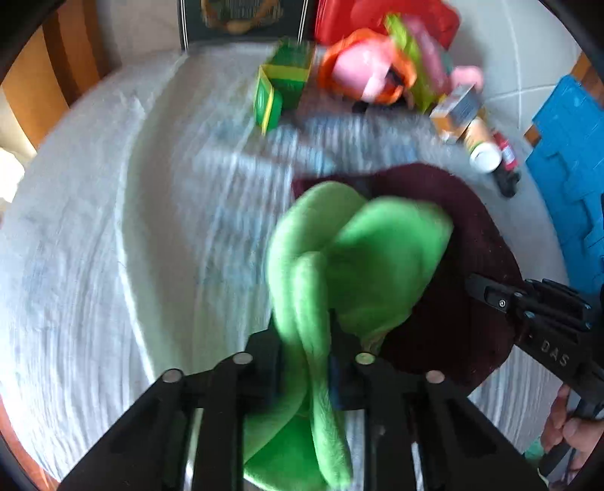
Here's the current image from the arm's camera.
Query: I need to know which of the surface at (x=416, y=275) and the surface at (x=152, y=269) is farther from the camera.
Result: surface at (x=152, y=269)
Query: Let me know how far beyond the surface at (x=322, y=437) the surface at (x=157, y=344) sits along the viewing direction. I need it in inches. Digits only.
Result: 1.9
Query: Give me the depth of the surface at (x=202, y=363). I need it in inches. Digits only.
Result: 4.8
